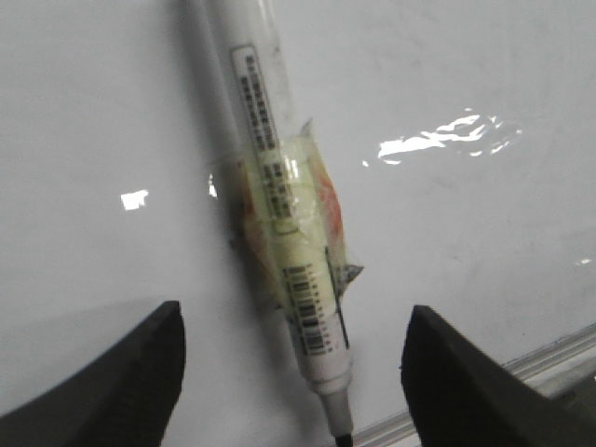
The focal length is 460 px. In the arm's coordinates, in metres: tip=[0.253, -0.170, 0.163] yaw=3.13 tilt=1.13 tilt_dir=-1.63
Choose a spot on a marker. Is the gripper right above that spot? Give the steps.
Marker: pixel (292, 221)
Spot straight below the gripper: (296, 335)
Offset right in the picture ≈ -0.005 m
Offset up in the picture ≈ 0.015 m
Picture right, in the arm's axes = (cos(yaw), sin(yaw)) = (cos(3.13), sin(3.13)) = (-1.000, 0.012)
Picture up, in the arm's axes = (-sin(yaw), cos(yaw)) = (-0.012, -1.000)
Move = offset right × picture right + offset up × picture up = -0.005 × (-1.000, 0.012) + 0.015 × (-0.012, -1.000) = (0.005, -0.015) m
New position = tip + move = (0.253, -0.170) + (0.005, -0.015) = (0.258, -0.185) m
Length of the move = √(0.005² + (-0.015)²) = 0.016 m
Lined up (within 0.02 m)? 0.016 < 0.02, so yes
